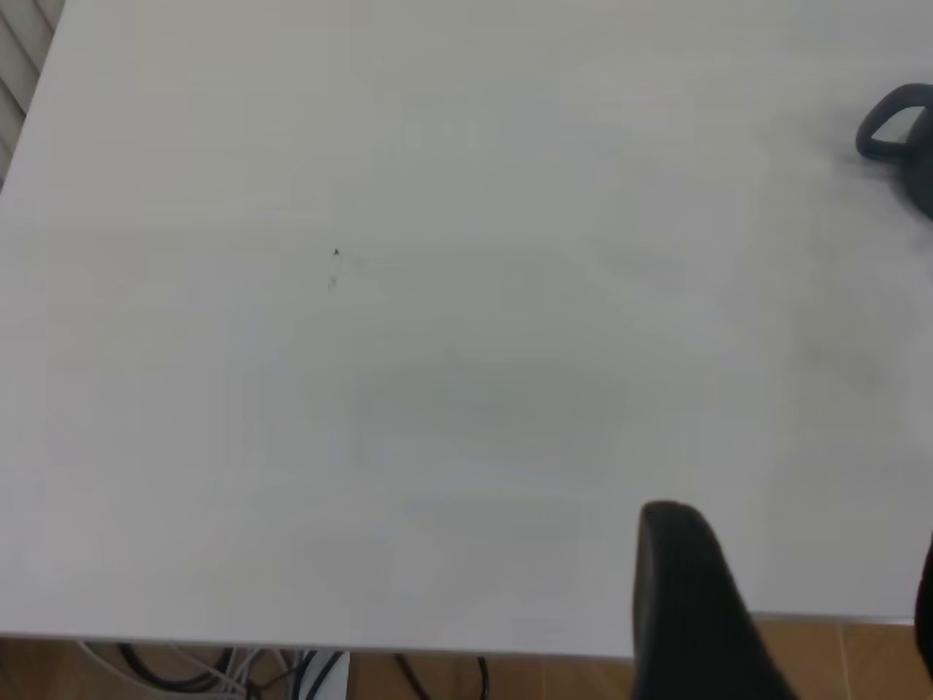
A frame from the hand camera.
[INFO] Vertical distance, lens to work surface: 0.480 meters.
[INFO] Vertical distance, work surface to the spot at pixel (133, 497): 0.000 meters.
